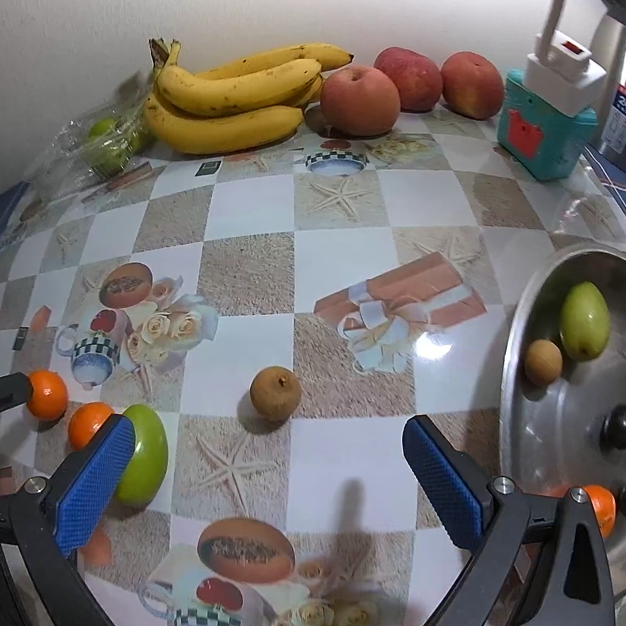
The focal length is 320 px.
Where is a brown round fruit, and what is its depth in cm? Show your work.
Location: (275, 393)
Endpoints: (256, 411), (294, 374)
Apparent size = √((294 - 256)² + (411 - 374)²) = 53 px
Real size ≈ 2.6 cm
Distance from the camera = focal length · real size / apparent size = 320 · 2.6 / 53 = 15.7 cm
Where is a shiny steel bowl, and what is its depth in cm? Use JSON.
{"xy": [522, 301], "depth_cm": 12.4}
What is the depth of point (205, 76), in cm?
24.3
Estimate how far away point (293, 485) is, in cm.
14.8
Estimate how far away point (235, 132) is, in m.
0.245
